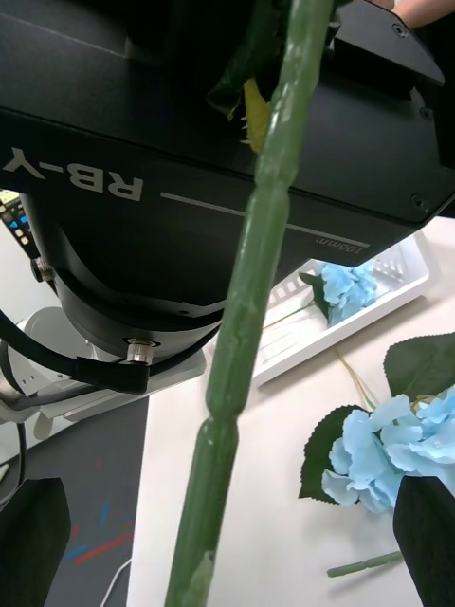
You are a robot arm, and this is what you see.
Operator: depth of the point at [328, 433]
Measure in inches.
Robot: approximately 14 in
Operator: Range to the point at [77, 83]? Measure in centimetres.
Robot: approximately 6 cm
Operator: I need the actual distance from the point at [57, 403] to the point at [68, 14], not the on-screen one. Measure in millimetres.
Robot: approximately 223 mm
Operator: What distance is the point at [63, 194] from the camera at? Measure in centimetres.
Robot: approximately 8 cm
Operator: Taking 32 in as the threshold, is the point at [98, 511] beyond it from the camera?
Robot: yes
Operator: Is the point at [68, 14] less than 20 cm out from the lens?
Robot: yes
